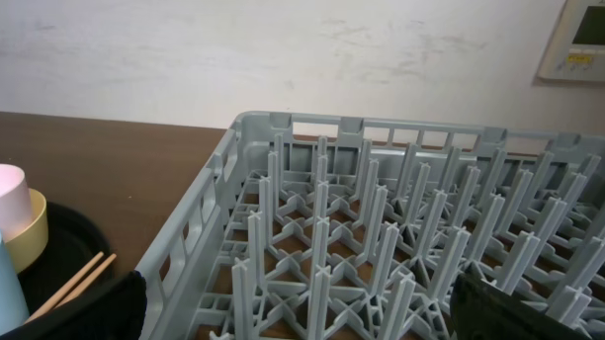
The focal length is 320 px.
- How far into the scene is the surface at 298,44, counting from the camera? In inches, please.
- 21.9in.
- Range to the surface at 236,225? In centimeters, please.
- 35.9cm.
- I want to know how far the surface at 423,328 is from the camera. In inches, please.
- 10.1in.
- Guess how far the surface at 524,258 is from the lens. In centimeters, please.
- 29.1cm.
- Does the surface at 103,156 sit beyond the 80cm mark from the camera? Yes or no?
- No.
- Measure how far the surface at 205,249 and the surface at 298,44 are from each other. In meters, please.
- 0.408m.
